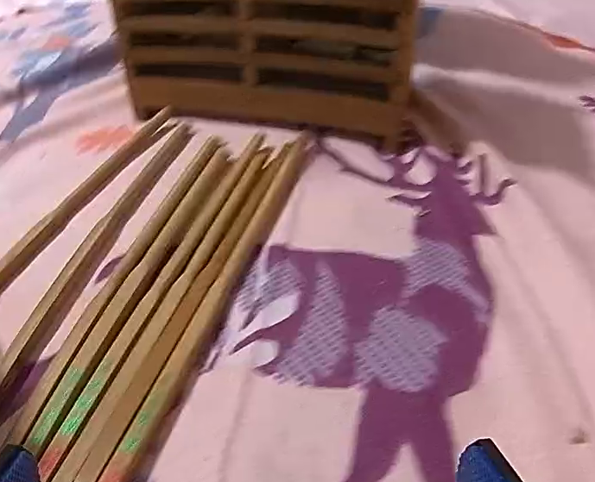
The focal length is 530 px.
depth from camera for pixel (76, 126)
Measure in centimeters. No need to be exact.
27 cm
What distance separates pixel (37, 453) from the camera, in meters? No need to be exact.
0.13 m
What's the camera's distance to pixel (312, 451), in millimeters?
137 mm
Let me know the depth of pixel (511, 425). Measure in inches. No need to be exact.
5 in
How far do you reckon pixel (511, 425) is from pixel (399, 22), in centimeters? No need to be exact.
16 cm
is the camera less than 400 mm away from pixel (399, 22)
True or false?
true
